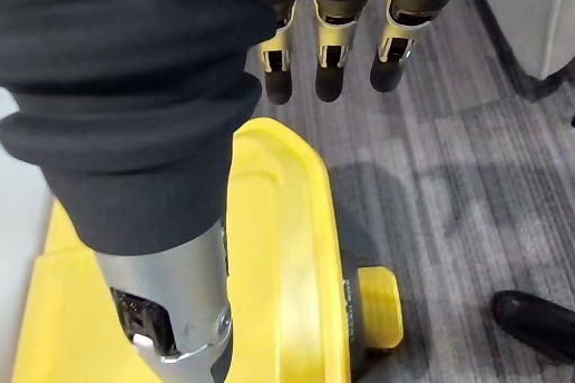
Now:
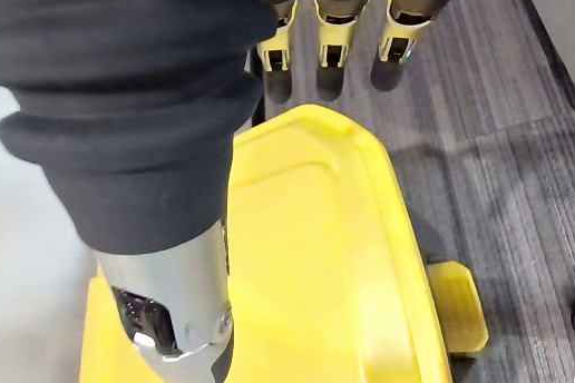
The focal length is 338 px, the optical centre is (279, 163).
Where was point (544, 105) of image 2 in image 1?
[491, 91]
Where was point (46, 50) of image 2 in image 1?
on the gripper
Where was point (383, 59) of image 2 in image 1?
on the gripper
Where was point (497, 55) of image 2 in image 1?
[453, 47]
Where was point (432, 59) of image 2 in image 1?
hidden
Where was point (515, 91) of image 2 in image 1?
[468, 79]
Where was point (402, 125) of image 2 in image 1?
[370, 109]
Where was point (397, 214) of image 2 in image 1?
moved
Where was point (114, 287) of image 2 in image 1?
on the gripper
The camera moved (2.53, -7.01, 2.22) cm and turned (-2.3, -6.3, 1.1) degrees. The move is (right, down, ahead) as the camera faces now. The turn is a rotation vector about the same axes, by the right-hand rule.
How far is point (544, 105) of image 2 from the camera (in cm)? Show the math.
In image 1: (491, 91)
Lens distortion: small
With the camera's turn undone = (491, 91) rotated by (2.3, 6.3, -1.1) degrees = (548, 65)
Parallax in y = 65 - 105 = -40 px
Pixels from centre = 65 - 163 = -98 px
Depth = (focal length * move down - pixels from centre * move ahead) / parallax = (338 * (-7.01) - (-98) * 2.22) / (-40) = (-2369.38 - (-217.56)) / (-40) = -2151.82 / (-40) = 53.8 cm
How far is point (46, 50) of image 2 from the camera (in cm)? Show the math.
In image 1: it moves with the camera, so can't triangulate
Depth by eye: about 4.3 cm
